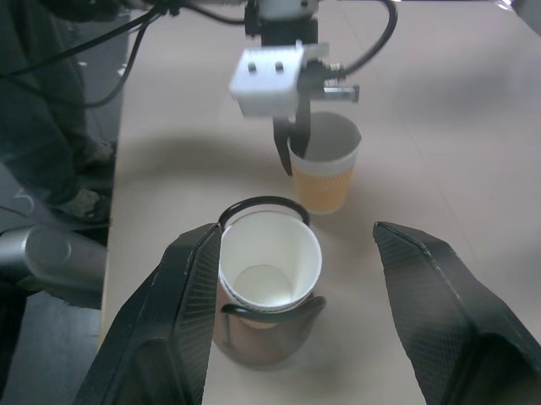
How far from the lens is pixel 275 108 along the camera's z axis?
0.22 meters

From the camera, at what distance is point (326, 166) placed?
307mm

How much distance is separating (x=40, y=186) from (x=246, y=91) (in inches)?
37.16

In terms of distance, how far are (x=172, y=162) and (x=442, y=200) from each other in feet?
1.11

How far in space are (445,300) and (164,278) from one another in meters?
0.06

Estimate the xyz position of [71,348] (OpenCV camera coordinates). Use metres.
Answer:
(-0.548, 0.411, 0.934)

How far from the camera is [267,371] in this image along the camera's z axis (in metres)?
0.29

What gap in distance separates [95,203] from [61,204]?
0.10 m

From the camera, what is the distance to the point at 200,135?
1.452 ft

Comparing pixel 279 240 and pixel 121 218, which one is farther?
pixel 121 218

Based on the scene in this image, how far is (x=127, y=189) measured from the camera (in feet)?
1.28

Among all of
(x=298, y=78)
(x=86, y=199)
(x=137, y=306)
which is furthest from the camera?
(x=86, y=199)

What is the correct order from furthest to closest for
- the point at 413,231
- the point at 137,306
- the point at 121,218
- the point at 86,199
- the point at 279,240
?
the point at 86,199 > the point at 121,218 > the point at 279,240 > the point at 413,231 > the point at 137,306

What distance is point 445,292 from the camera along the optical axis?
6.6 centimetres

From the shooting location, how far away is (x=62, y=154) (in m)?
0.91

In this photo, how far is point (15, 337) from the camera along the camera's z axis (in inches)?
16.13

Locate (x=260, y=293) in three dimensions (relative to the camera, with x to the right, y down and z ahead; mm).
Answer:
(-5, 87, 323)

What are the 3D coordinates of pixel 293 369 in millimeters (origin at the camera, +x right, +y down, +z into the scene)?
(25, 148, 295)

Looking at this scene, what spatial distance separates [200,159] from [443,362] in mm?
383

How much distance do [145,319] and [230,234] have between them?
18.8cm

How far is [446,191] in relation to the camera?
1.382ft

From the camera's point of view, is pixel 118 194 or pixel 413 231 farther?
pixel 118 194

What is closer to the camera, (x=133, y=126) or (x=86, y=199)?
(x=133, y=126)
